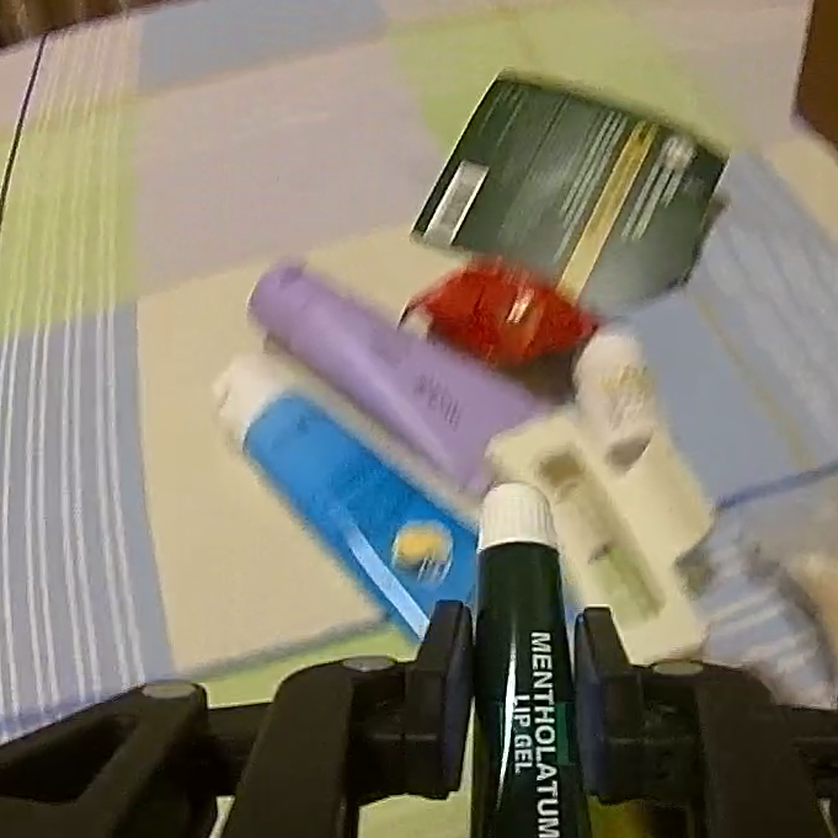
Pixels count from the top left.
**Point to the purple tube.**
x=387, y=358

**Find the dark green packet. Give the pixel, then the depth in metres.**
x=577, y=192, 0.373 meters

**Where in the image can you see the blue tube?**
x=337, y=481

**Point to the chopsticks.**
I can't see the chopsticks here.

